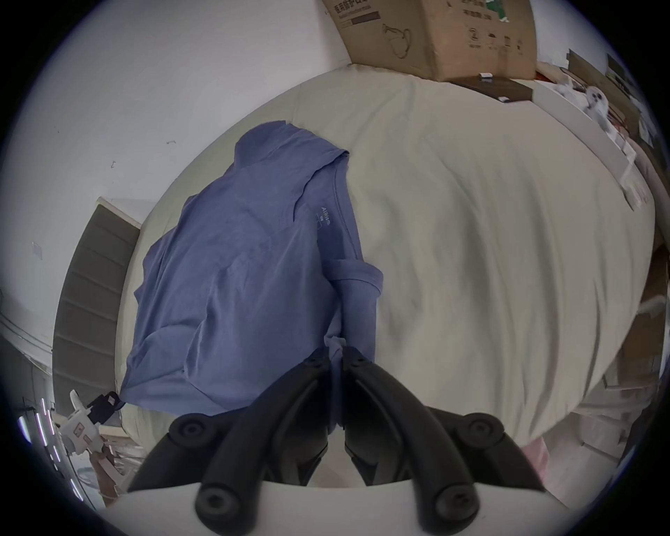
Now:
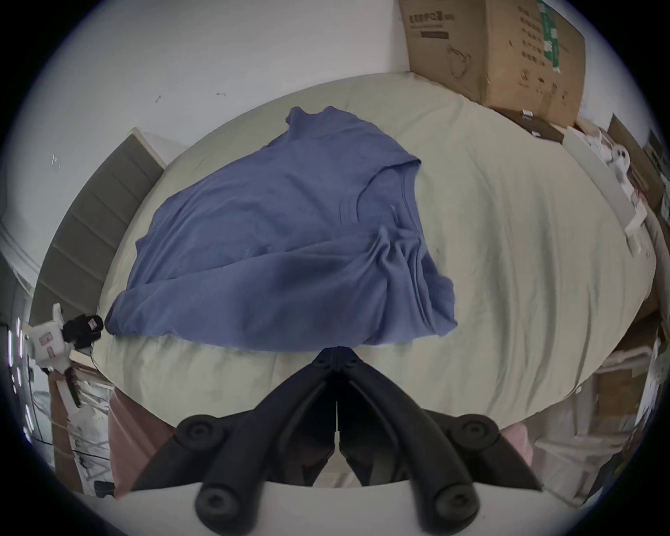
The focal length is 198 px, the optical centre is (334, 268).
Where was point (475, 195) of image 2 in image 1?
[452, 209]
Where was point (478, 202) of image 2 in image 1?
[457, 218]
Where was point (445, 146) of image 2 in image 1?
[405, 146]
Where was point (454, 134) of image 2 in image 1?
[414, 126]
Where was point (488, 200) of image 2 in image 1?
[468, 210]
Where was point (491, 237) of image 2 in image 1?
[477, 265]
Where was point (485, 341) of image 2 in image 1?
[476, 396]
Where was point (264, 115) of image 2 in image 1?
[218, 151]
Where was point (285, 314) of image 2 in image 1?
hidden
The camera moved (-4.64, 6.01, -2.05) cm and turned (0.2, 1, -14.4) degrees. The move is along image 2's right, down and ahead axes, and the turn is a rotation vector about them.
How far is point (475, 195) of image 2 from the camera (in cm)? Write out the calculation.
Same point in image 1: (452, 209)
Lens distortion: too large to triangulate
Estimated depth ≈ 18.9 cm
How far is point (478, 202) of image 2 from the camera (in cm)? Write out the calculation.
Same point in image 1: (457, 218)
Lens distortion: too large to triangulate
Estimated depth ≈ 18.4 cm
